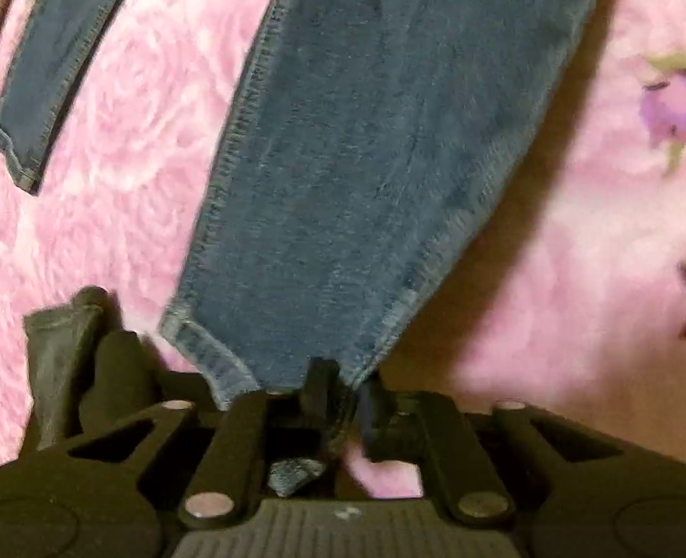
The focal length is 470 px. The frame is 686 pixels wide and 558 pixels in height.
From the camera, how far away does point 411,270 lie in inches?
6.71

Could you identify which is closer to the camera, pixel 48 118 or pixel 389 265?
pixel 389 265

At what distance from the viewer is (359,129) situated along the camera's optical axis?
177 millimetres

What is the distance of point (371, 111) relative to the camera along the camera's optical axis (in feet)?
0.57

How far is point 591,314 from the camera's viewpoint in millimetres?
164

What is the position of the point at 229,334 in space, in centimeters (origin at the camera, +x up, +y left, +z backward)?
(-2.6, 5.2, -21.3)

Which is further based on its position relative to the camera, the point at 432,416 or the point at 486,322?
the point at 486,322

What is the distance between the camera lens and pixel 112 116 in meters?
0.30

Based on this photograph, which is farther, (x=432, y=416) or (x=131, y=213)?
(x=131, y=213)

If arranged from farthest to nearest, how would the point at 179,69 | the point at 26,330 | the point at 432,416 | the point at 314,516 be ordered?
the point at 26,330 > the point at 179,69 > the point at 432,416 > the point at 314,516

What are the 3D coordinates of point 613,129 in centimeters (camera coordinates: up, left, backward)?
(5.7, -10.5, -15.4)

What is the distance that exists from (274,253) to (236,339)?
1.79 inches

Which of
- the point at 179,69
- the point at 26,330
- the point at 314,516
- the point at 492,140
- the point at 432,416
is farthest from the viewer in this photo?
the point at 26,330

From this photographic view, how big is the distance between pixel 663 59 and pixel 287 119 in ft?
0.52

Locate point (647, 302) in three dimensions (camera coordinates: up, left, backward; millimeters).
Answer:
(-10, -116, -153)

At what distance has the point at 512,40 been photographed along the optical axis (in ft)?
0.48

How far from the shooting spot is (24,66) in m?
0.36

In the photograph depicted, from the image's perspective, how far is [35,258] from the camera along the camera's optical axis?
0.37 metres

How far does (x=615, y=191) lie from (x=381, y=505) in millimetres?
150

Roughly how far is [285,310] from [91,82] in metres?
0.27

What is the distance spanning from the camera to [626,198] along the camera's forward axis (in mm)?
154

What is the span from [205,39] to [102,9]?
141mm

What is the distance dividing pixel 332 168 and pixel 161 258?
0.15m
